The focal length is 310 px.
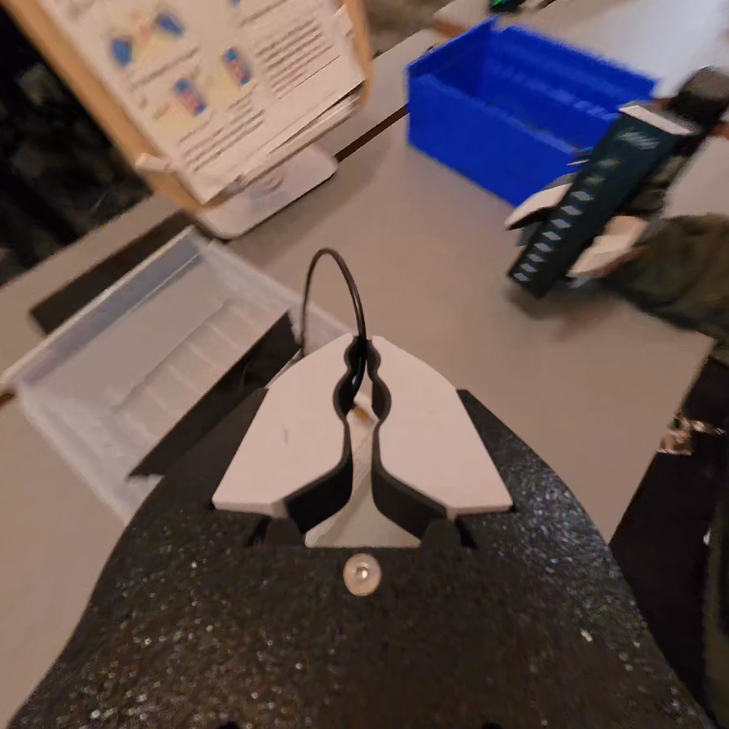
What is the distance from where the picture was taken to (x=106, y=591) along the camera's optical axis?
50mm

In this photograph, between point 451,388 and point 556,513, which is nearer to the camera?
point 556,513

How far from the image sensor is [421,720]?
3.6cm

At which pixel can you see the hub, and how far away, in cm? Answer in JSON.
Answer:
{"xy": [591, 205], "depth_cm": 26.5}

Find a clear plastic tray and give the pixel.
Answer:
[118, 355]

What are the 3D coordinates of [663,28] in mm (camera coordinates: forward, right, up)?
(639, 624, 701)

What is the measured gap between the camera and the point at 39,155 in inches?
62.83

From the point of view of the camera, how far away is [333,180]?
0.504 m

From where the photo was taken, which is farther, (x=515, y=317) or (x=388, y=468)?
(x=515, y=317)

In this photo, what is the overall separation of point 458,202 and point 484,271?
13.6 cm

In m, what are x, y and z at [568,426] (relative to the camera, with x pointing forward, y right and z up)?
(0.332, 0.221, -0.067)

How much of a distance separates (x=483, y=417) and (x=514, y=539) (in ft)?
0.108

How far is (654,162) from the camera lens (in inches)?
8.85

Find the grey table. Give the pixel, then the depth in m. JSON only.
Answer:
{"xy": [434, 276], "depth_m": 0.420}

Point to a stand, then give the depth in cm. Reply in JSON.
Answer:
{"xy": [221, 90], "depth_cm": 32.0}

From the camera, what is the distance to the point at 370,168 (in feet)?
1.682

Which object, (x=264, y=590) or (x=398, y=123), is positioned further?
(x=398, y=123)

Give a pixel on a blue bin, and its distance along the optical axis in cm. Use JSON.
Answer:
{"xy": [493, 118], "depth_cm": 39.4}

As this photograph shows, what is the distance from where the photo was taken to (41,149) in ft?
5.096

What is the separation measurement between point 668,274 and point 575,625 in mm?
448

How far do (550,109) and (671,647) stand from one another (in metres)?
0.725

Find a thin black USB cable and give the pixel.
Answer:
(355,293)

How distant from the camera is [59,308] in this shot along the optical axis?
0.416 m
